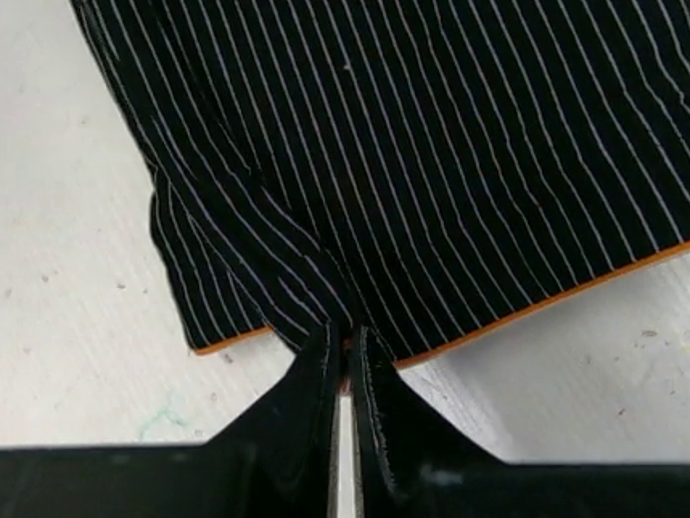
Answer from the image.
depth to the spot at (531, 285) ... 17.1 cm.
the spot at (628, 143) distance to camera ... 15.8 cm.
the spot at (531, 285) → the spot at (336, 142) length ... 6.9 cm.
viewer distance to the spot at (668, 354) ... 17.5 cm.
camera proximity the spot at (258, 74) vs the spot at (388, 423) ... The spot at (388, 423).
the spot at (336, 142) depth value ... 18.6 cm.
